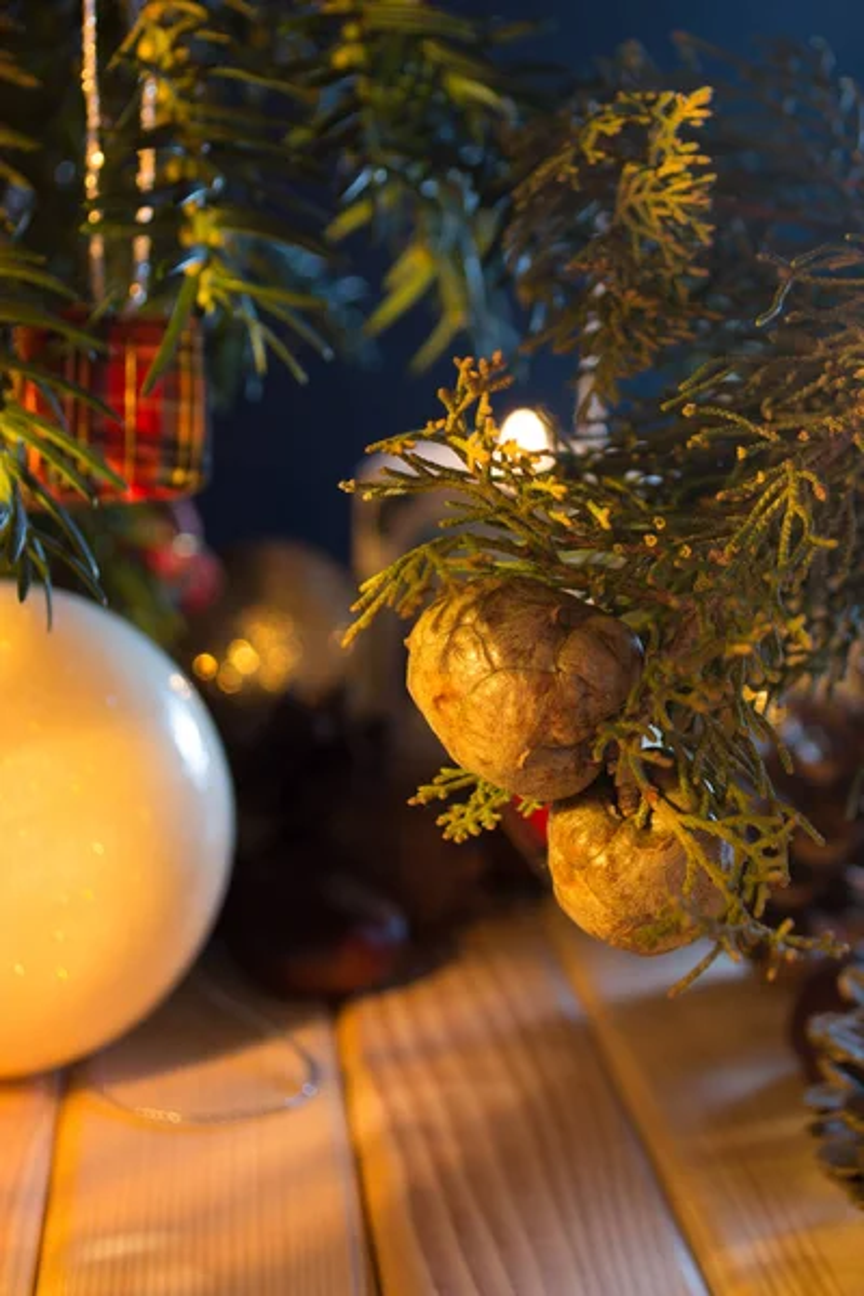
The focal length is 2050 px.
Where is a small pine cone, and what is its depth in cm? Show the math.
Pixel: (521, 681)
Edges: (424, 612), (599, 767)
Apparent size = sqrt((599 - 424)^2 + (767 - 612)^2) = 234 px
True size: about 3.0 cm
Distance = focal length * true size / apparent size = 2050 * 3.0 / 234 = 26.3 cm
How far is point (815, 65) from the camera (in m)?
0.35
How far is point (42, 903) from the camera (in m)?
0.33
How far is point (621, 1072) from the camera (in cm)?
37.1
